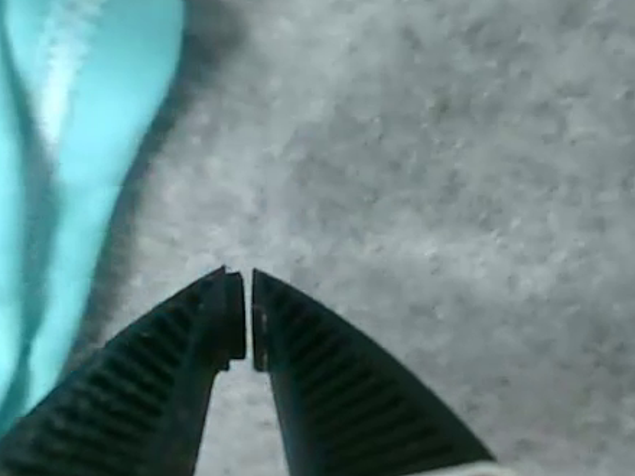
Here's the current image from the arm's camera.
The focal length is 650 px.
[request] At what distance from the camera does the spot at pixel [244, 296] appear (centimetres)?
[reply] 13 cm.
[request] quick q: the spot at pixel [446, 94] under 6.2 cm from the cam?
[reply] Nope.
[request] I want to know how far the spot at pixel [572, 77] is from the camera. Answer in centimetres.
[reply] 11 cm.
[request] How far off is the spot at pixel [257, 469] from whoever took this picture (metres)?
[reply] 0.18 m.
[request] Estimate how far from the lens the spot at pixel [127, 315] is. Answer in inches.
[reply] 6 in.
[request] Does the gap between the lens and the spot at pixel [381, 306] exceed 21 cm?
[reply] Nope.
